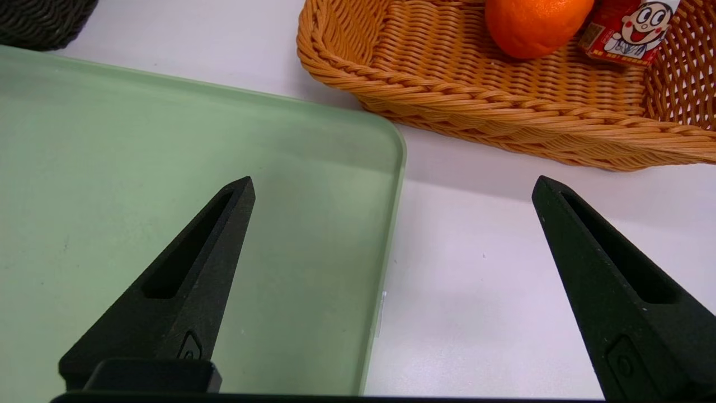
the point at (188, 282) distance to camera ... 7.5 cm
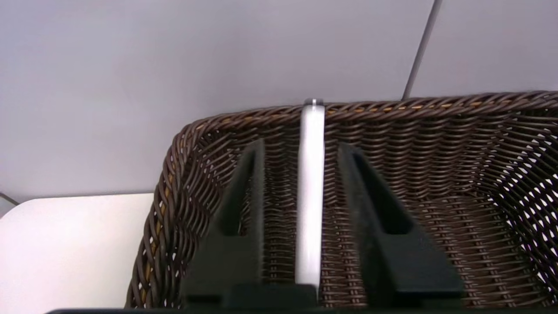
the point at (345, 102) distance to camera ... 20.9 cm
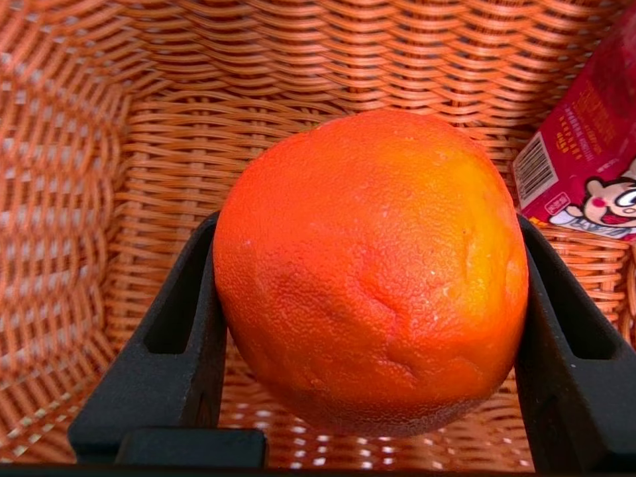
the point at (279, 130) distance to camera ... 18.6 cm
